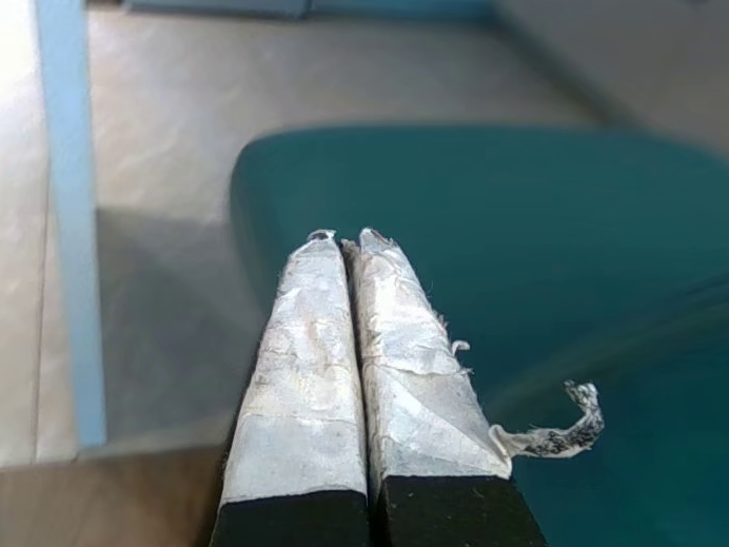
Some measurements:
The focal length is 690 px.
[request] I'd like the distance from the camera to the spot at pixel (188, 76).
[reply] 1.93 m.
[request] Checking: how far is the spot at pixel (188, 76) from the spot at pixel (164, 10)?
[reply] 0.46 m.
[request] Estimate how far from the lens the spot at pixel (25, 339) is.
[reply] 1.06 m.
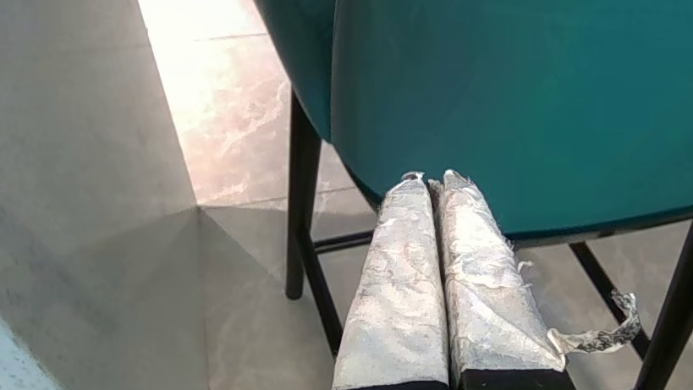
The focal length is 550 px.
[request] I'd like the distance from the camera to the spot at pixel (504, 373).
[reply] 0.08 m.
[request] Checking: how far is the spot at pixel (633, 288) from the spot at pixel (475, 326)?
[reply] 1.02 m.
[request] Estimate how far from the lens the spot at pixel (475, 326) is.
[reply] 0.08 m.
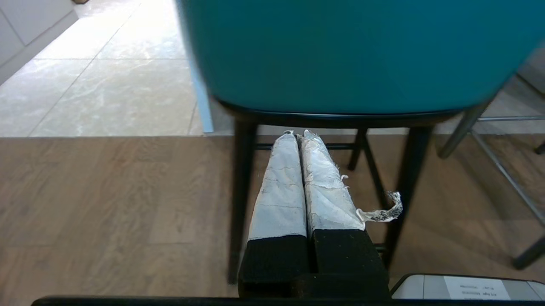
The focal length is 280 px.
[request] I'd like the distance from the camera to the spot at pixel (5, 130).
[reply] 1.09 m.
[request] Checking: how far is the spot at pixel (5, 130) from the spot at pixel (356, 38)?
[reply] 1.42 m.
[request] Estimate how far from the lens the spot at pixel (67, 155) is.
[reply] 1.00 m.
